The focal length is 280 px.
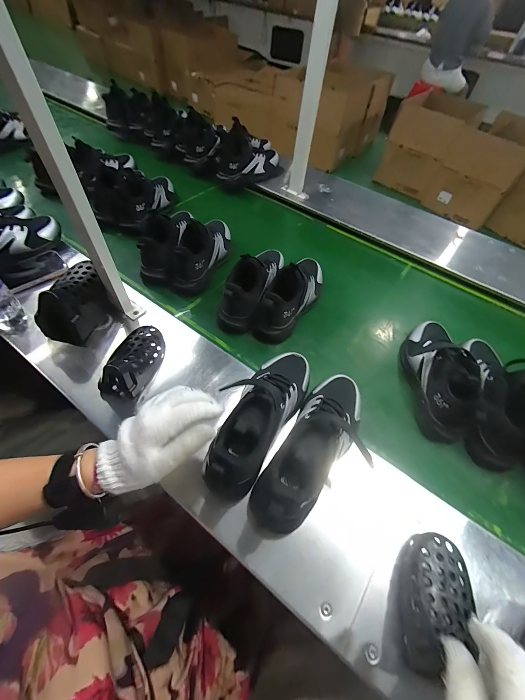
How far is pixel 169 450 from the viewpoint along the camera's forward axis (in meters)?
0.306

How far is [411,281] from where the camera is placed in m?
0.740

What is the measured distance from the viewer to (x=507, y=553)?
38.8 centimetres

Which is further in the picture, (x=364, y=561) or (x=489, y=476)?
(x=489, y=476)

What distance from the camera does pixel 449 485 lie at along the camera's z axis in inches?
19.18

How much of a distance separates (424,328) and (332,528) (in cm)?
42.1

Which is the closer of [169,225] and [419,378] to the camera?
[419,378]

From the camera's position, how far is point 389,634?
0.350 meters

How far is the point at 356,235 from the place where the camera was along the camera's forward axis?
0.812 m

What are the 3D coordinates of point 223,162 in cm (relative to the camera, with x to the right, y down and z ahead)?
(-12.3, -58.9, 89.1)

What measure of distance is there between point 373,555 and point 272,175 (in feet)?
3.383

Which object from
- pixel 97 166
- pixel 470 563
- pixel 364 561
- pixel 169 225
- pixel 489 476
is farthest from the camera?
pixel 97 166

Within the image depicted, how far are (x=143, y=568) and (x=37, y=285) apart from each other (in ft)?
1.915

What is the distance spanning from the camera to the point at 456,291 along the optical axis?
2.354 feet

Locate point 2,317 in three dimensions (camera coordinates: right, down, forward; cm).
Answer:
(-50.3, -6.4, 54.9)

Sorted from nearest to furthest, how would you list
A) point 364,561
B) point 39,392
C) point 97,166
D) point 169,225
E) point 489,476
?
point 364,561
point 489,476
point 169,225
point 97,166
point 39,392

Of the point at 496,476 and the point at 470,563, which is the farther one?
the point at 496,476

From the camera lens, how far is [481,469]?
481mm

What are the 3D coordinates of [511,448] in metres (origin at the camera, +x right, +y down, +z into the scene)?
(0.373, 0.147, 0.426)

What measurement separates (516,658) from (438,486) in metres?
0.313

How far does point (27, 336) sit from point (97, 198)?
384 millimetres

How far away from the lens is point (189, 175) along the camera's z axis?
984mm
